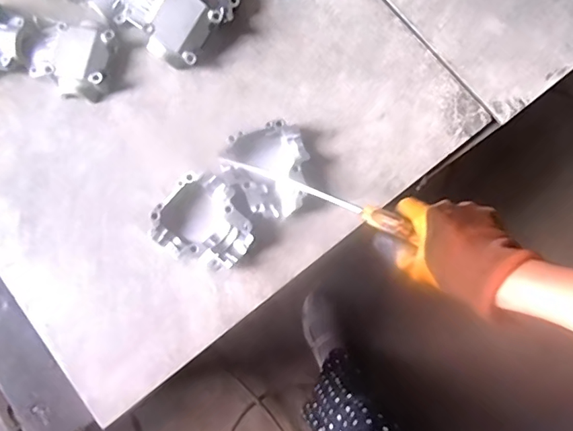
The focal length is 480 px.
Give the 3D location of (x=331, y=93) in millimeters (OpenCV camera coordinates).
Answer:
(77, -211, 838)

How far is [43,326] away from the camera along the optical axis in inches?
29.60

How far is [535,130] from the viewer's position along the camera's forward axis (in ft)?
4.377

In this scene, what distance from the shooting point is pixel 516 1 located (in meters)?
0.874

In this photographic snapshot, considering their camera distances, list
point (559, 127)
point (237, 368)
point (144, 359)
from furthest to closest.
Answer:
point (559, 127) → point (237, 368) → point (144, 359)

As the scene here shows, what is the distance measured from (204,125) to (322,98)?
0.207m

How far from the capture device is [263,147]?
77.6 centimetres

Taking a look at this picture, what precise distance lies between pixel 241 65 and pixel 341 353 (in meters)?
0.624

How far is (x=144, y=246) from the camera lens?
30.67 inches

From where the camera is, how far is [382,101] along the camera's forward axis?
33.11 inches

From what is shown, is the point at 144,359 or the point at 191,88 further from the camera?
the point at 191,88

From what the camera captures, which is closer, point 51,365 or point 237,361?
point 51,365

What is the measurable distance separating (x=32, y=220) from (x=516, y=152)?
3.921 ft

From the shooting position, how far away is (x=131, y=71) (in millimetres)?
833

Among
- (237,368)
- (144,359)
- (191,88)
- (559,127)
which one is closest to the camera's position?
(144,359)

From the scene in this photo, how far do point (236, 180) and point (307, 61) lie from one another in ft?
0.855

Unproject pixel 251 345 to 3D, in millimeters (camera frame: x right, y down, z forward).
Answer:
(-81, 305, 1134)

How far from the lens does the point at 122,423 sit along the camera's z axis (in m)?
1.131

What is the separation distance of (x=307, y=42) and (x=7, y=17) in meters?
0.508

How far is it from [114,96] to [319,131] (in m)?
0.354

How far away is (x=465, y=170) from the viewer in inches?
53.26

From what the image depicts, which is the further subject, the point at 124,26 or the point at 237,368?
the point at 237,368

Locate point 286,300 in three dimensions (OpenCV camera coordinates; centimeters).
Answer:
(0.1, 20.6, 117.9)
